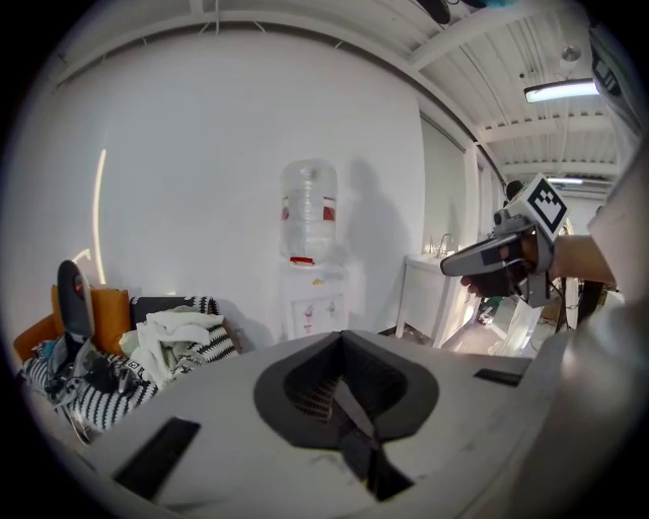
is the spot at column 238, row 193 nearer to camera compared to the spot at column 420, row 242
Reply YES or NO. YES
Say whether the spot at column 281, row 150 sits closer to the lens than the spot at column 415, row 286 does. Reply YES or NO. YES
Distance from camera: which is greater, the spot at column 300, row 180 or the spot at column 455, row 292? the spot at column 455, row 292
